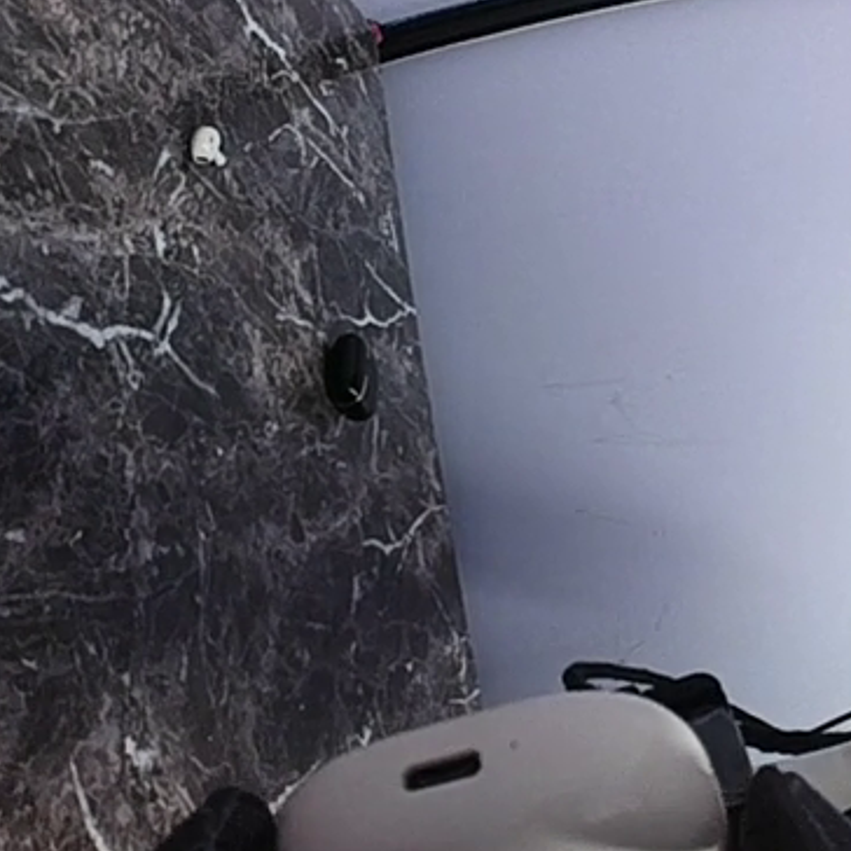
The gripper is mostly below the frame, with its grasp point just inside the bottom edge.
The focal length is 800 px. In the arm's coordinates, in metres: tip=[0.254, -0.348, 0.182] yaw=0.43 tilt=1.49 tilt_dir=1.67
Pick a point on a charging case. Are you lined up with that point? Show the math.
Charging case: pixel (545, 824)
Spot straight below the gripper: (512, 825)
Gap right in the image ≈ -0.006 m, ignoring height (the point only appears right of the landing spot because of the viewpoint)
Gap up in the image ≈ -0.002 m
Image right, in the arm's axes = (cos(yaw), sin(yaw)) = (cos(0.43), sin(0.43)) = (0.909, 0.417)
Image up, in the arm's axes = (-sin(yaw), cos(yaw)) = (-0.417, 0.909)
Move = gap right × image right + gap up × image up = -0.006 × (0.909, 0.417) + (-0.002) × (-0.417, 0.909) = (-0.005, -0.004) m
New position = tip + move = (0.254, -0.348) + (-0.005, -0.004) = (0.249, -0.352) m
Length of the move = √((-0.005)² + (-0.004)²) = 0.006 m
Lined up (within 0.02 m)? 0.006 < 0.02, so yes
